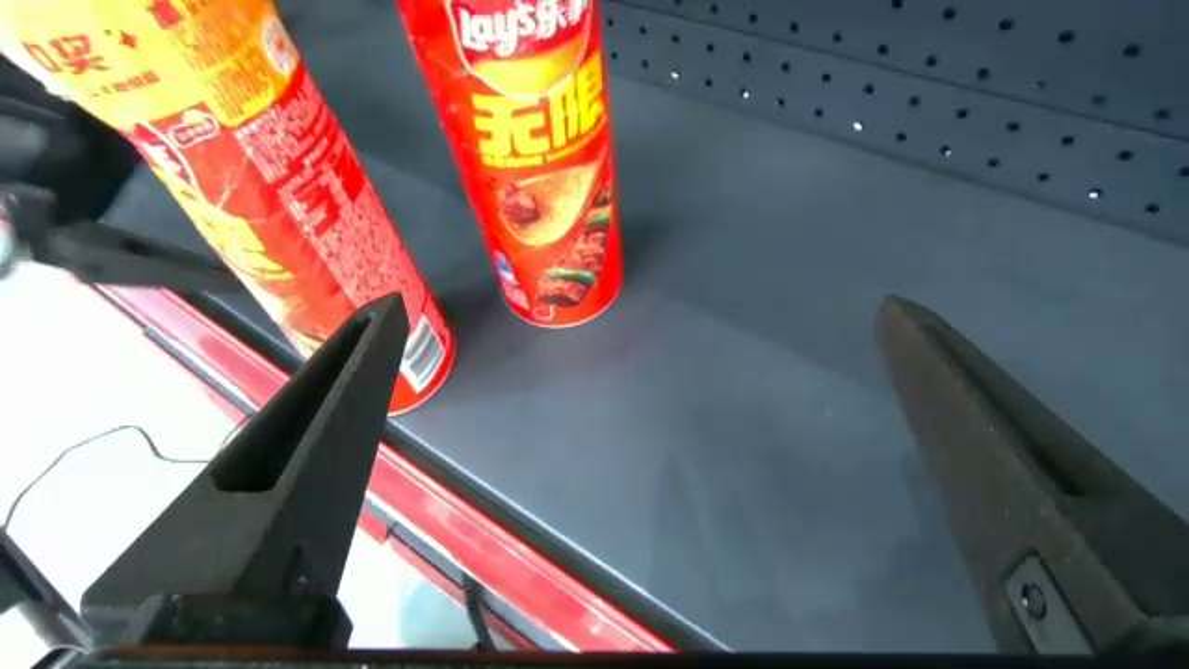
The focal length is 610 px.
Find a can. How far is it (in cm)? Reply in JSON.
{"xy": [509, 52], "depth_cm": 17.7}
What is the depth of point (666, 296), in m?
0.311
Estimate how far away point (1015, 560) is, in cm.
7.9
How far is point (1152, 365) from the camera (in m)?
0.269
